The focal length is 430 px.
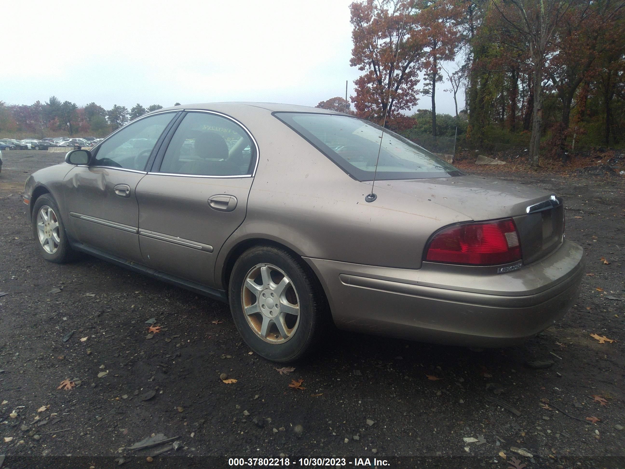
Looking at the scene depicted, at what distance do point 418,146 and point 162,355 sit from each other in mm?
2408

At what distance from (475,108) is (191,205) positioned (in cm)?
2479

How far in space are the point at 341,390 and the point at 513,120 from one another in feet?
86.4

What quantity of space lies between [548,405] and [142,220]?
2.93m

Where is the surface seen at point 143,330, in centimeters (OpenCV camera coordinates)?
(-121, 69, 310)

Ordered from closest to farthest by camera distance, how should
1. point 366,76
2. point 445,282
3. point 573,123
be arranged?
point 445,282 < point 573,123 < point 366,76

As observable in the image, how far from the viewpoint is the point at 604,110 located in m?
19.5

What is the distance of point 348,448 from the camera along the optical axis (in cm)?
199

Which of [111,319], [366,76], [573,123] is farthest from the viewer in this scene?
[366,76]

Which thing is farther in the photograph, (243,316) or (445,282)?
(243,316)

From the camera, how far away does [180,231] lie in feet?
9.93

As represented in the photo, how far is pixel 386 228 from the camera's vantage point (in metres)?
2.15

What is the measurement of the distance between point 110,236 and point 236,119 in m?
1.54

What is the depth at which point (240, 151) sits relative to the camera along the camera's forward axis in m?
2.90

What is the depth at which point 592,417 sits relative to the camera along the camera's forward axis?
2.21 meters

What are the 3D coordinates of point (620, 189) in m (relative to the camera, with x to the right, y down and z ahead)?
(7.53, -1.09, 10.59)

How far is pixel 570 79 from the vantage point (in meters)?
18.7

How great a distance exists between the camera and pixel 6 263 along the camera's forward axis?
14.6 ft

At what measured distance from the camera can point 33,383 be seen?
2.43 m

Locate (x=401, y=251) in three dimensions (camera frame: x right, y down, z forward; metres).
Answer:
(0.44, 0.09, 2.13)

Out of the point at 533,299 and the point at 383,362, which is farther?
the point at 383,362

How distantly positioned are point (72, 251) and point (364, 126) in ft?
10.2
